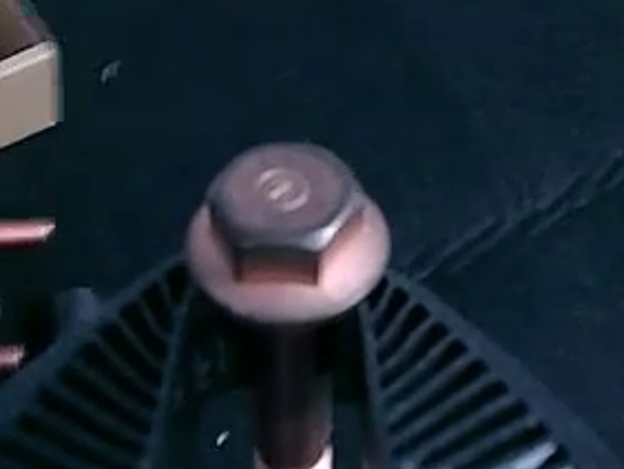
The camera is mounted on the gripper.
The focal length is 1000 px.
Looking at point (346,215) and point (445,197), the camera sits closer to point (346,215).
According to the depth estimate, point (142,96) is 36.0cm from the camera.
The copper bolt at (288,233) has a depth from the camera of 10.5cm.
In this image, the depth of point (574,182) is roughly 37.3cm.
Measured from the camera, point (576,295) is 35.1cm away.
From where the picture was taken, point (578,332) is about 34.4cm away.
